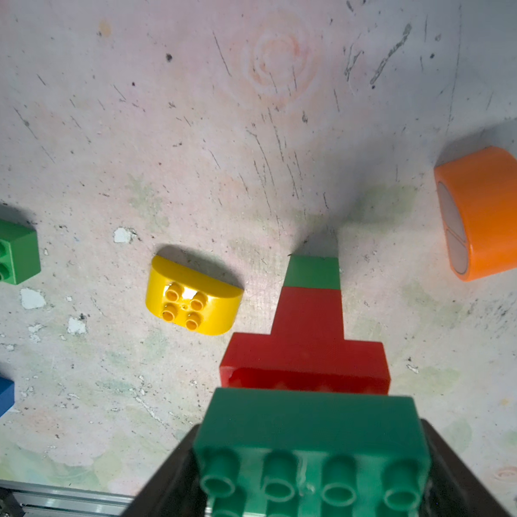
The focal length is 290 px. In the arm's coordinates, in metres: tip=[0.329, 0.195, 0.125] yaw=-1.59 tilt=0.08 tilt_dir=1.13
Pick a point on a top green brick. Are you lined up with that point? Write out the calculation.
Top green brick: pixel (310, 425)
Spot straight below the gripper: (304, 433)
Error right in the picture ≈ 0.003 m
Error up in the picture ≈ 0.018 m
Picture right, in the arm's axes = (cos(yaw), sin(yaw)) = (cos(-1.59), sin(-1.59)) = (-0.019, -1.000)
Picture up, in the arm's axes = (-sin(yaw), cos(yaw)) = (1.000, -0.019)
Move = error right × picture right + error up × picture up = 0.003 × (-0.019, -1.000) + 0.018 × (1.000, -0.019) = (0.018, -0.003) m
New position = tip + move = (0.329, 0.195) + (0.018, -0.003) = (0.347, 0.192) m
Distance to move = √(0.018² + (-0.003)²) = 0.018 m
Lined up (within 0.02 m)? 0.018 < 0.02, so yes
